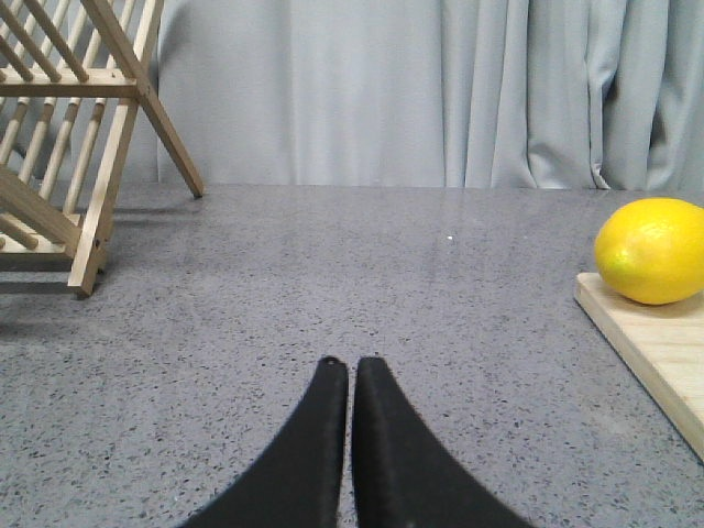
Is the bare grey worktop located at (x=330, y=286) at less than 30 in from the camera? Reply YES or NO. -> YES
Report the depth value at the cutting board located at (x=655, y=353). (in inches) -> about 11.4 in
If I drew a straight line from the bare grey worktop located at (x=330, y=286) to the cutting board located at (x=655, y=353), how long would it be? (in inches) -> about 8.5 in
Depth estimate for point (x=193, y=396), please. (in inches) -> about 11.1 in
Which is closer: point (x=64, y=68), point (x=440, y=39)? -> point (x=64, y=68)
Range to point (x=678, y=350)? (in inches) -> about 11.5 in
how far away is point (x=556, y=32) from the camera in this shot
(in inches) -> about 24.6 in
